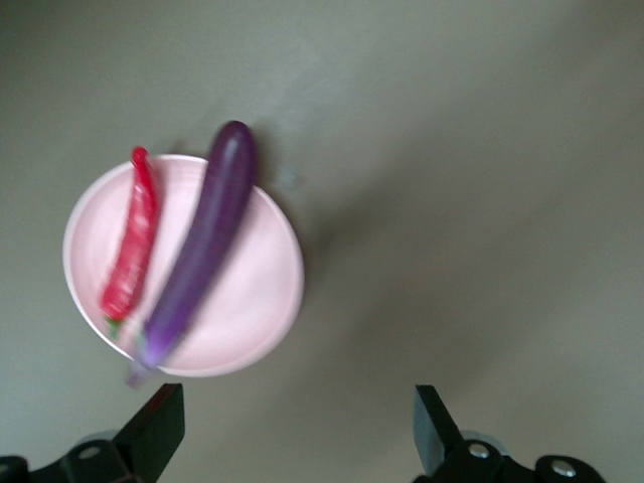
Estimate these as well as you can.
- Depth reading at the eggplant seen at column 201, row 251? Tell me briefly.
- Roughly 12.2 inches from the viewpoint.
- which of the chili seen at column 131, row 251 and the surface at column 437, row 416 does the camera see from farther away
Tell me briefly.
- Farther: the chili seen at column 131, row 251
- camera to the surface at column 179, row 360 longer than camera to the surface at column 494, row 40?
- Yes
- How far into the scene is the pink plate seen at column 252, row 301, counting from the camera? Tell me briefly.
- It's about 14.5 inches away.
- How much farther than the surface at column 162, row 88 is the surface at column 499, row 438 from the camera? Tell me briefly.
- Roughly 4.4 inches farther from the camera.
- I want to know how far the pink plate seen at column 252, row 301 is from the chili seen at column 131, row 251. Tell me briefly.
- About 4.5 inches, straight-line.
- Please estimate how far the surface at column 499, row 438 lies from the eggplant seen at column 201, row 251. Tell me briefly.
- Looks like 15.0 inches.
